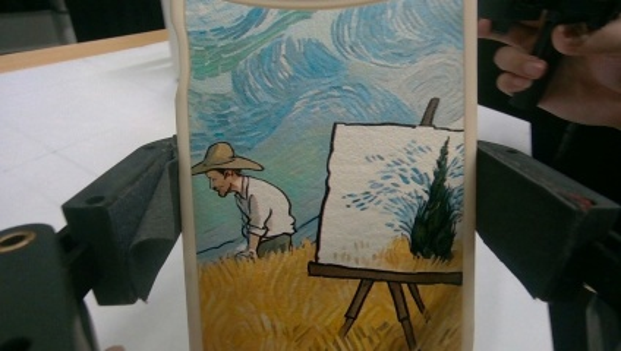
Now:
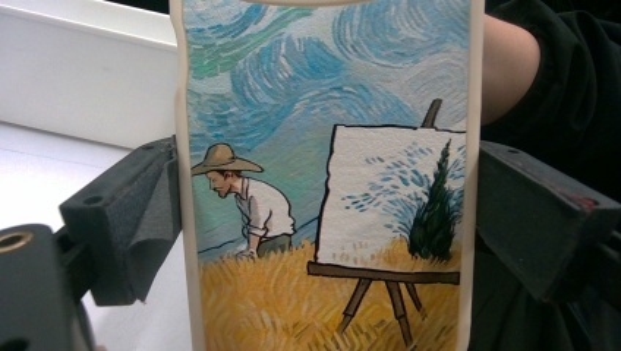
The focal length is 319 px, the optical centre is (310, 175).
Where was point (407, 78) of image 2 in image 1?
moved
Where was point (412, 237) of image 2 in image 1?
moved
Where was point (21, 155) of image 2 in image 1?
hidden
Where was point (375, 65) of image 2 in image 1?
moved
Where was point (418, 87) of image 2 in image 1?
moved
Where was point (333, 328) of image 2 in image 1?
moved
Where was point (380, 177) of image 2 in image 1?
moved
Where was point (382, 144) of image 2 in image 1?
moved
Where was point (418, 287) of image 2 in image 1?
moved
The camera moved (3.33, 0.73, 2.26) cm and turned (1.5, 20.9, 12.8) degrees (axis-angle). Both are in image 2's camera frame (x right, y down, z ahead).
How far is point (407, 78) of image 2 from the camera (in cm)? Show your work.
In image 1: it moved, so can't triangulate
Depth by eye ≈ 7.6 cm
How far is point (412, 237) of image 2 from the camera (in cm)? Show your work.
In image 1: it moved, so can't triangulate
Depth by eye ≈ 7.9 cm
